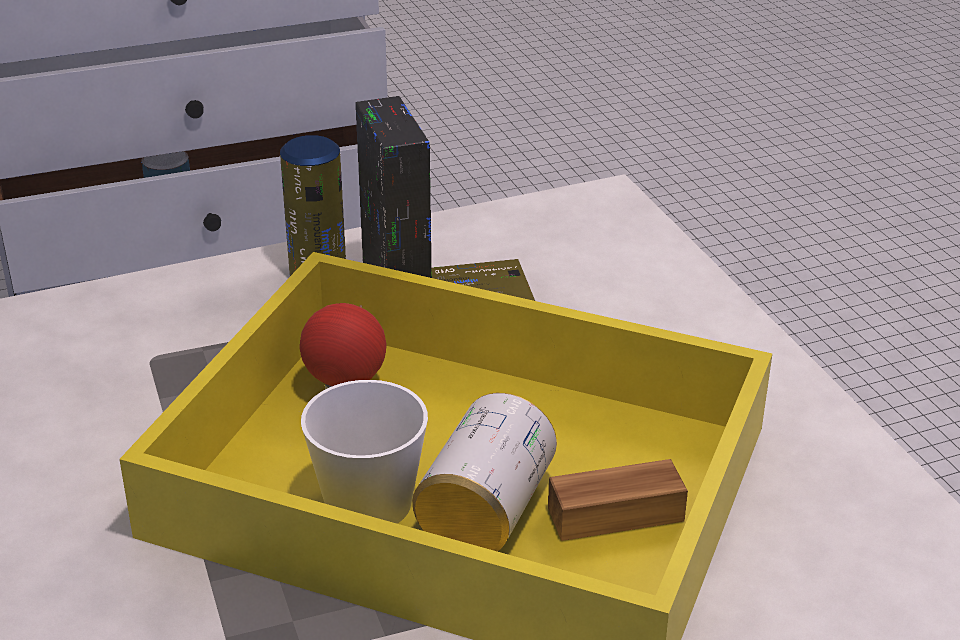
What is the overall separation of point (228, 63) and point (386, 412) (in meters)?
1.23

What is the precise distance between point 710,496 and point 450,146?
2069 mm

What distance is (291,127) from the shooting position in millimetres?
2297

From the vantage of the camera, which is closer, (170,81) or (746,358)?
(746,358)

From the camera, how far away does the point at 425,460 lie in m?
1.15

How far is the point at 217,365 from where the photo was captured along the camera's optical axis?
1.13 m

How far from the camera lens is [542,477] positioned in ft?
3.72

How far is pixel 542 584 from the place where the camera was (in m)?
0.94

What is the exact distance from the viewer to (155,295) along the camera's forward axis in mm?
1347

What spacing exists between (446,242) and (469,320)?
0.21m

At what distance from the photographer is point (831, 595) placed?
1035 millimetres

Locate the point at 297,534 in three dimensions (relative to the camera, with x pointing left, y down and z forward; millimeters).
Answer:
(125, 147, 1009)

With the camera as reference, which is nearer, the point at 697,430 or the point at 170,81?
the point at 697,430

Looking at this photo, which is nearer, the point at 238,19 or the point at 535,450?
the point at 535,450

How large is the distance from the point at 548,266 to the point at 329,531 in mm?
472

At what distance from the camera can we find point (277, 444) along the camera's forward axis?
1.17 metres

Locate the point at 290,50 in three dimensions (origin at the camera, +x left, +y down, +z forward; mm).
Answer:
(287, -408, 2227)
